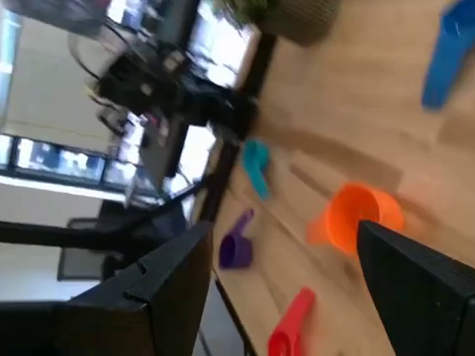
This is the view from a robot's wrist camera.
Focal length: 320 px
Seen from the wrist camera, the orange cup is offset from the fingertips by 10.8 cm to the right.
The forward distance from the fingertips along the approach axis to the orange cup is 25.2 cm.
